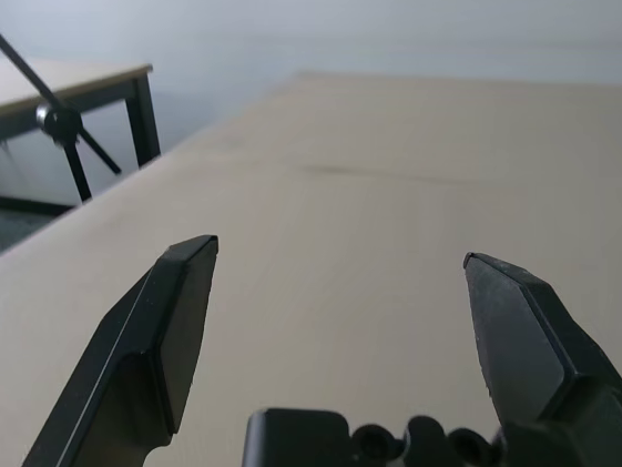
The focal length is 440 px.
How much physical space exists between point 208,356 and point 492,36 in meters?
1.021

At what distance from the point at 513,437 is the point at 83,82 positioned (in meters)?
0.997

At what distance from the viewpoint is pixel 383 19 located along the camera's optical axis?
3.475ft

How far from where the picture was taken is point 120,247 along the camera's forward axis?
31.4cm

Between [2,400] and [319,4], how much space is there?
112.1cm

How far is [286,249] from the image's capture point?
0.299m

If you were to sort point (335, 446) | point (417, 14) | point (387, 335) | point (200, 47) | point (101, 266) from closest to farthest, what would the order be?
point (335, 446) < point (387, 335) < point (101, 266) < point (417, 14) < point (200, 47)

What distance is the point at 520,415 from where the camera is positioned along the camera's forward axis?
8.5 cm

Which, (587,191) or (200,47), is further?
(200,47)

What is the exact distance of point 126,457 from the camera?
0.073m

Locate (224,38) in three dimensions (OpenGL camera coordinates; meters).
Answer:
(-0.244, 0.550, -1.245)

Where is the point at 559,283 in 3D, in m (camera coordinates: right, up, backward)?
(0.142, -0.029, -0.249)

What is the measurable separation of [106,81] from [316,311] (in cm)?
89.9

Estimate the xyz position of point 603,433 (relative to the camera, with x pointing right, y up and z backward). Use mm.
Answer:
(48, -33, -70)

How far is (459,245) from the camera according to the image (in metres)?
0.290

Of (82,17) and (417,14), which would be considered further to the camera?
(82,17)

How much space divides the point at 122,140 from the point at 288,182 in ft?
4.552

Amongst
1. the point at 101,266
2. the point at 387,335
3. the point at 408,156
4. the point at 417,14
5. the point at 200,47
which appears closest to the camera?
the point at 387,335

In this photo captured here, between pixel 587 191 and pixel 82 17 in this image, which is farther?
pixel 82 17

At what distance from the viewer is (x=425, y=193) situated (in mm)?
363

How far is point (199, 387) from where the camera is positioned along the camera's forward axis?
0.197 metres

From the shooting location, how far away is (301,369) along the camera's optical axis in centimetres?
20.3

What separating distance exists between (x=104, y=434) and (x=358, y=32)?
117.4 cm
